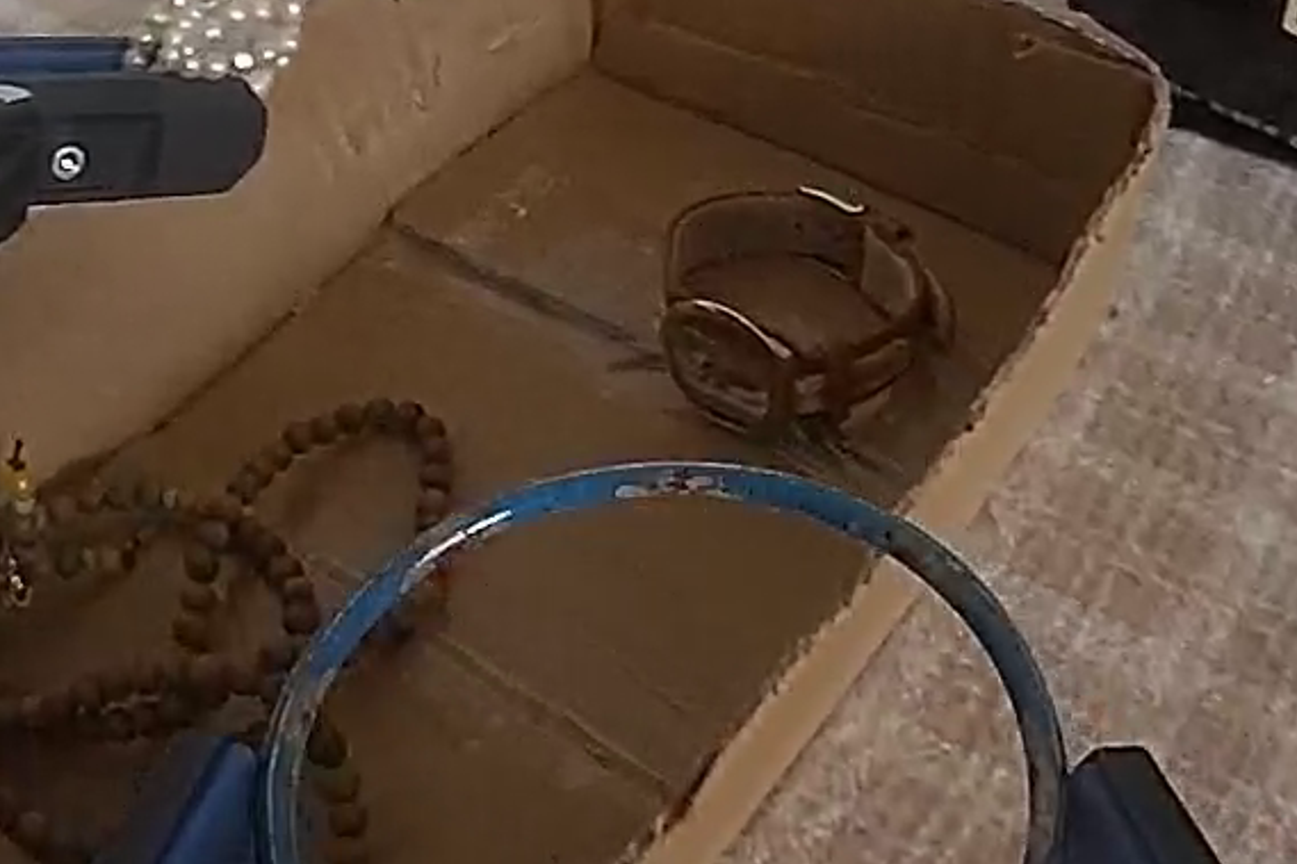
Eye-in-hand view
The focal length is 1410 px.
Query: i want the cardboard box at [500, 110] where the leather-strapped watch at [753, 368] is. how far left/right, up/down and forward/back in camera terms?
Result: 59 millimetres to the right, then 68 millimetres down, then 86 millimetres back
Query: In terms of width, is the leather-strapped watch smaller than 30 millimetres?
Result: Nope
